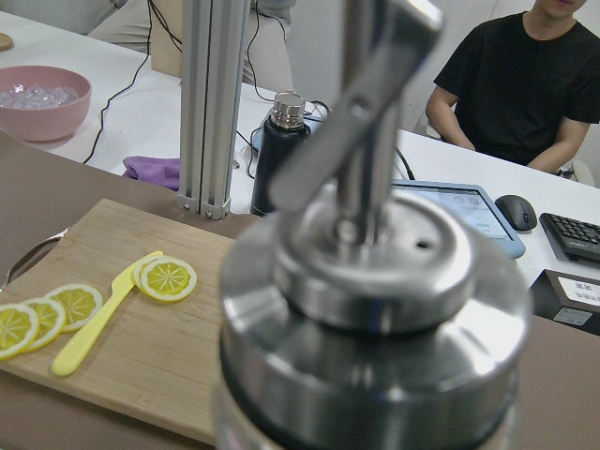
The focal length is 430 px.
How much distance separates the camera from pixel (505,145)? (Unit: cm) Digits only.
144.9
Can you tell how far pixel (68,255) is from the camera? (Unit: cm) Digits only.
47.9
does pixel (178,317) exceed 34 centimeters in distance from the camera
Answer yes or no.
Yes
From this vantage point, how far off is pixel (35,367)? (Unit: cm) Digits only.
37.8
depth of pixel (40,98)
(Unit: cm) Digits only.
87.7
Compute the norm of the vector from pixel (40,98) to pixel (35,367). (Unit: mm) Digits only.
693
